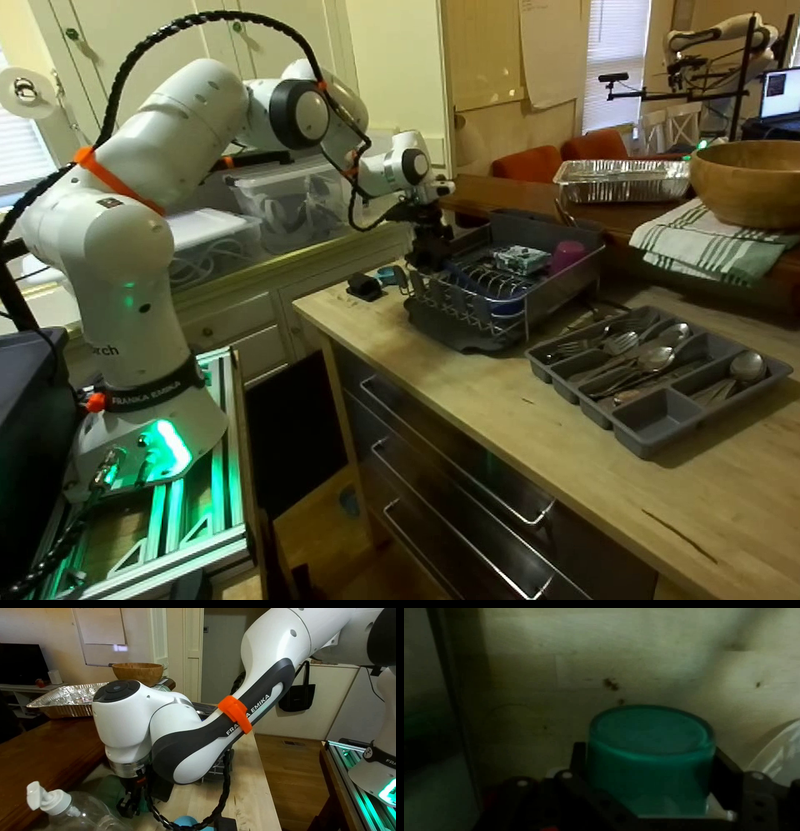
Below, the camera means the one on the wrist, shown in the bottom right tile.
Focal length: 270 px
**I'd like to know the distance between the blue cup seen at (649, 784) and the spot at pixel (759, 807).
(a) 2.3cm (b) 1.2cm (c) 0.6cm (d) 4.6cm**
(d)

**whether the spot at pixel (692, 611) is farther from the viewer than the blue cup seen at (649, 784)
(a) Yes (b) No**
(a)

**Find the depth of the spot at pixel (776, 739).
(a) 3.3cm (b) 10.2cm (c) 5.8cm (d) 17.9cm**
(d)

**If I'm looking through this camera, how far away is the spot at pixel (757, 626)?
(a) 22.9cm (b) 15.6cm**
(b)

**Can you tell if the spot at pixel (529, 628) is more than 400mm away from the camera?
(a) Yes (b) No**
(b)

